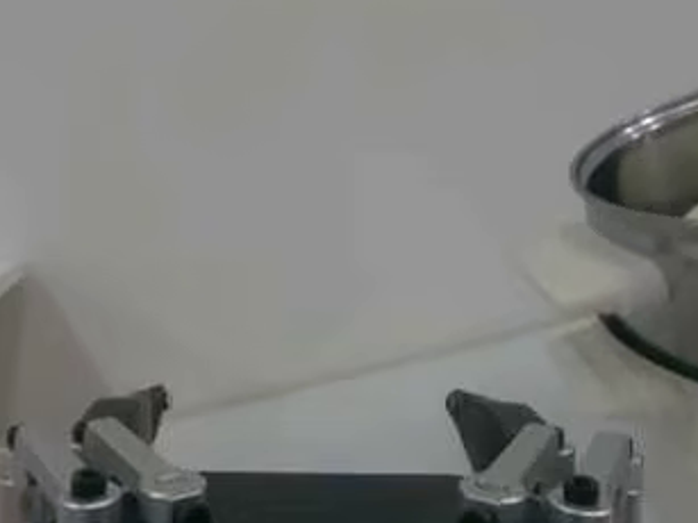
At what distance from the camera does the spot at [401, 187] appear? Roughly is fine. 69 cm, roughly.
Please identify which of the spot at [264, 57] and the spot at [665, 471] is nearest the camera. Pretty sure it's the spot at [665, 471].
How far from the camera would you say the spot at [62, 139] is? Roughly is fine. I'd estimate 68 cm.
